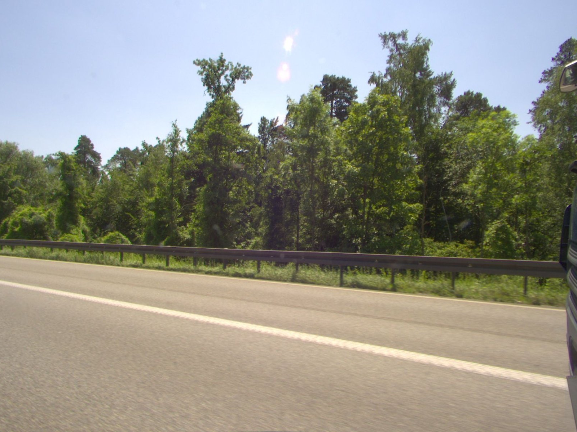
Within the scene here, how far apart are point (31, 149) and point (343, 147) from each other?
44678mm

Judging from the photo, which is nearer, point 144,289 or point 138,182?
point 144,289

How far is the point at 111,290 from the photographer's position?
7972mm

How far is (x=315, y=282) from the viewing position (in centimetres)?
929

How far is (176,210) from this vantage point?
27.4m

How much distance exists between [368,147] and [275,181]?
935cm

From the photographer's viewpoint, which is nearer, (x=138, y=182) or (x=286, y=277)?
(x=286, y=277)

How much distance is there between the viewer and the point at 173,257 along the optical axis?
14.4 m

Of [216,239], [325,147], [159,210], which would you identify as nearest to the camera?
[325,147]

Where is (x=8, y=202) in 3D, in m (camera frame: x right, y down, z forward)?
(-32.62, -1.54, 39.57)

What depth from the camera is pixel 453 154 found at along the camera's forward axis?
28.3 m

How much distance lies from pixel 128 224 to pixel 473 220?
119ft

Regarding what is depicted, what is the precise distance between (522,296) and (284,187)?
765 inches

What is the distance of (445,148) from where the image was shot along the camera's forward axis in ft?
95.2

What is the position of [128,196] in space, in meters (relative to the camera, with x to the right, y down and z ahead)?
(-20.18, -2.37, 43.79)

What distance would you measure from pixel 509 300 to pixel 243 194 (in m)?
23.6

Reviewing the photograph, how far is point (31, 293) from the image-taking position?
7.50 m

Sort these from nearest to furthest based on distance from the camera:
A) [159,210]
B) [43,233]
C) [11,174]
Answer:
[159,210]
[43,233]
[11,174]

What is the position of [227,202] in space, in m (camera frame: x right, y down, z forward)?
(-4.25, -0.93, 24.46)

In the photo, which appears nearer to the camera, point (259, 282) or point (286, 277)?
point (259, 282)

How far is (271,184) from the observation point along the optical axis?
26.7 meters

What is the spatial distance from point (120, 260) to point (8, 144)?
46160 mm

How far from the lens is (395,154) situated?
20477 millimetres
